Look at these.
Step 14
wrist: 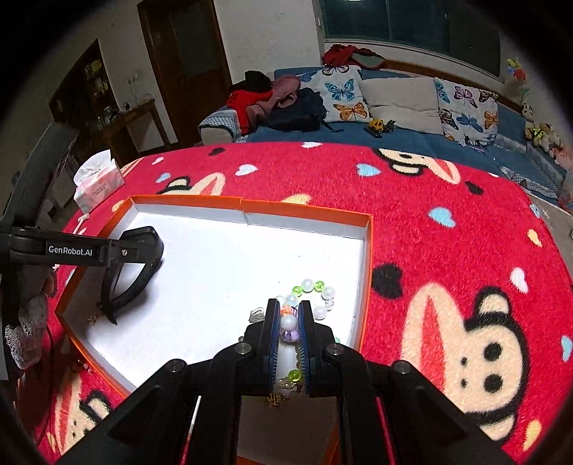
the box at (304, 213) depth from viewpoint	18 centimetres
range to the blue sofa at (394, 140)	102 centimetres
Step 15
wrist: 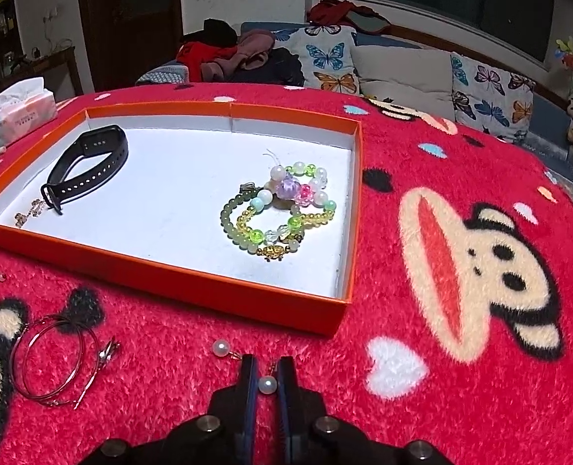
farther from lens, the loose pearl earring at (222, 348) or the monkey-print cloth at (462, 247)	the monkey-print cloth
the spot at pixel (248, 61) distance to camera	133 centimetres
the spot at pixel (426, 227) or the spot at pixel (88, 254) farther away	the spot at pixel (426, 227)
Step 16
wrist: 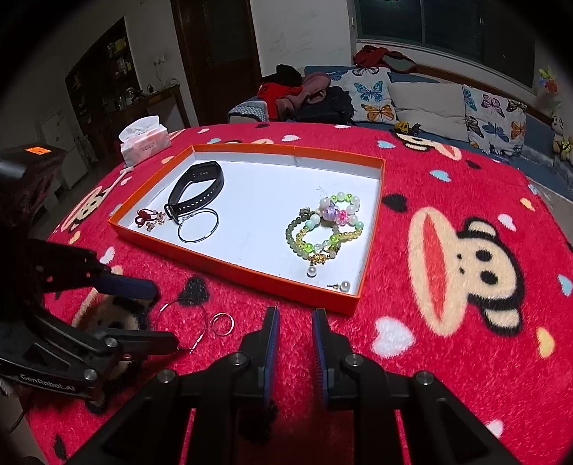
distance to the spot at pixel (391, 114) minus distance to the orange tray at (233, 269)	116 centimetres
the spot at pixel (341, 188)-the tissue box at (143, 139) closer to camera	the spot at pixel (341, 188)
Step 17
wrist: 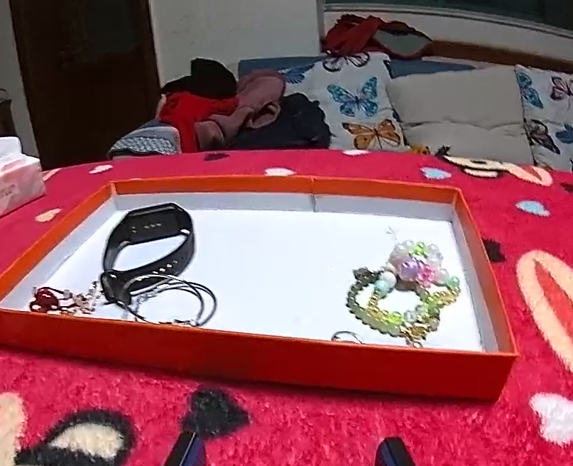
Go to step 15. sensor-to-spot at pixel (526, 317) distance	14 centimetres
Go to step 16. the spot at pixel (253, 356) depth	8 centimetres
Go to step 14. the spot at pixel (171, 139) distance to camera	211 centimetres
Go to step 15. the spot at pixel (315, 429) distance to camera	7 centimetres
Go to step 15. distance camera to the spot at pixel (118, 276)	14 centimetres
